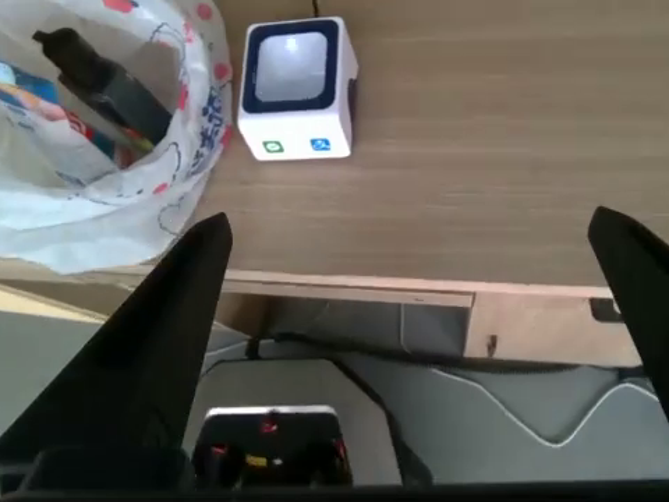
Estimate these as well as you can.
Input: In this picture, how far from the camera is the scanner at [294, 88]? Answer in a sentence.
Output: Seen from the camera, the scanner at [294, 88] lies at a depth of 39.9 cm.
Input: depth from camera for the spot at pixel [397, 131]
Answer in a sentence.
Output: The camera sees the spot at pixel [397, 131] at a depth of 43.1 cm.
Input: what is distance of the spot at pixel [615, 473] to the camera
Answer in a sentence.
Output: The spot at pixel [615, 473] appears at a camera distance of 89.2 cm.
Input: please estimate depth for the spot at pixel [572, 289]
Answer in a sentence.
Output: The distance between the lens and the spot at pixel [572, 289] is 35.3 cm.
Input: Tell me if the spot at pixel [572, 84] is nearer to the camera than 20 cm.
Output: no
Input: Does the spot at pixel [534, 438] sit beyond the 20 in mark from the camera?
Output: yes
